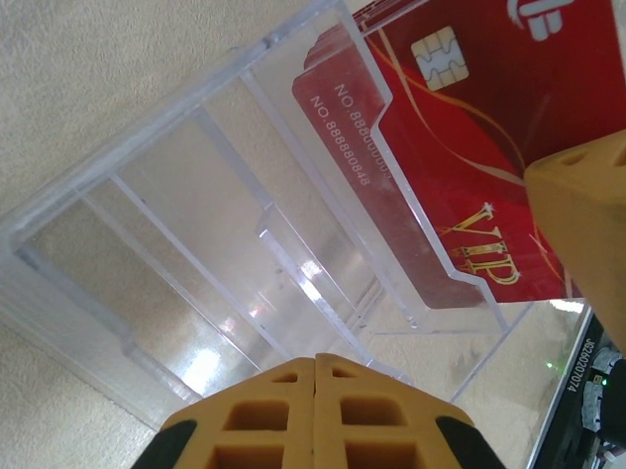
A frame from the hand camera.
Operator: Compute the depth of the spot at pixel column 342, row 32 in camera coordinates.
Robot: 3.3 inches.
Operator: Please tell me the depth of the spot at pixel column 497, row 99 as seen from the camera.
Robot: 3.0 inches.
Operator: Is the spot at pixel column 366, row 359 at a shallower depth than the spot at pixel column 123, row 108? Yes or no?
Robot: No.
